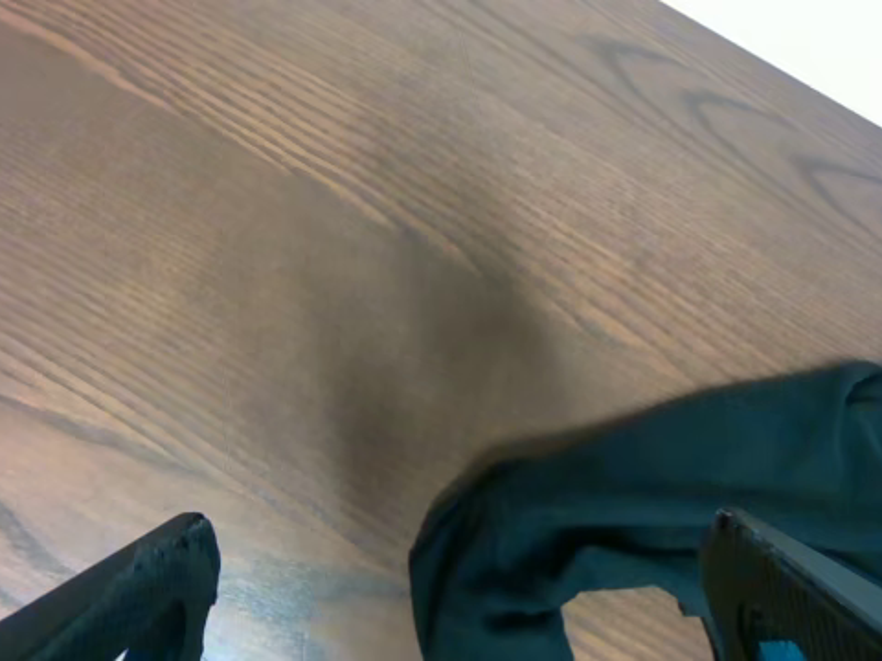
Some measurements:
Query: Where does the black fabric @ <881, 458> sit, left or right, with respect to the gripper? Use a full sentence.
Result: To center on the black fabric @ <881, 458>, the arm must translate right.
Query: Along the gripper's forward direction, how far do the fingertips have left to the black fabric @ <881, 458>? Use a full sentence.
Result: Only counting the approach direction, the black fabric @ <881, 458> is forward of the fingertip plane by 23.5 centimeters.
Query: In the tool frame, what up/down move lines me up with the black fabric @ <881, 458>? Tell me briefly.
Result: The gripper should go 16.8 centimeters down.
